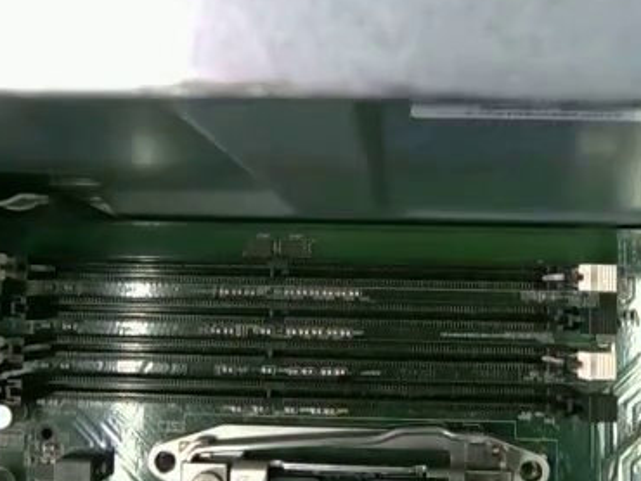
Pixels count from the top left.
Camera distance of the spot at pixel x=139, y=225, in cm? 18.6
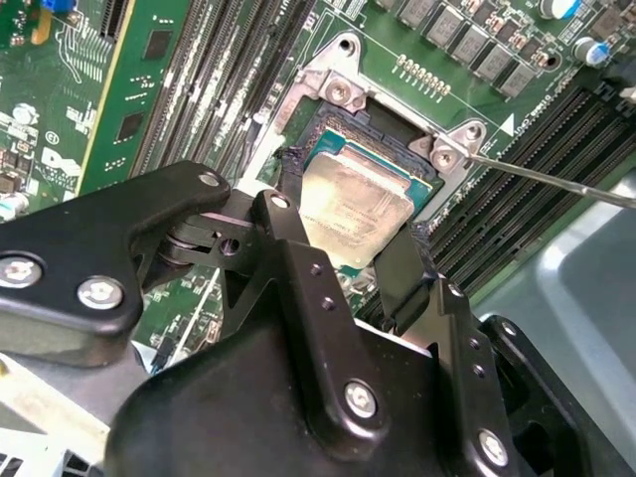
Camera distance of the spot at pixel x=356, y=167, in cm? 14.1
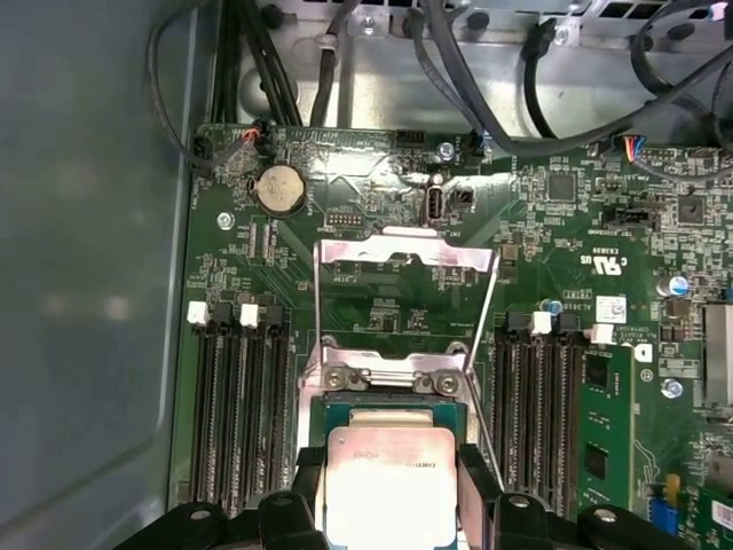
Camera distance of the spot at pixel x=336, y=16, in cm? 21.2
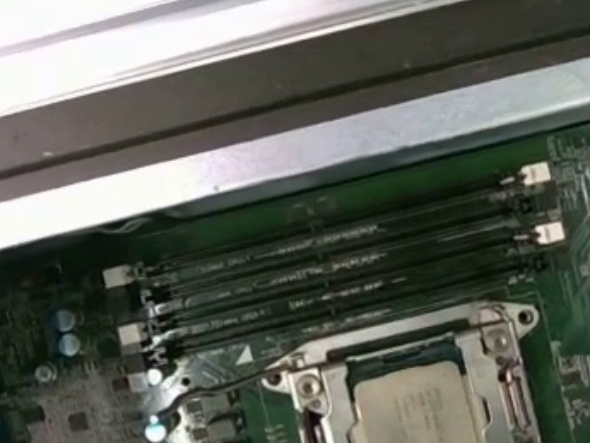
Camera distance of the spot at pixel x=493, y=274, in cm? 23.6
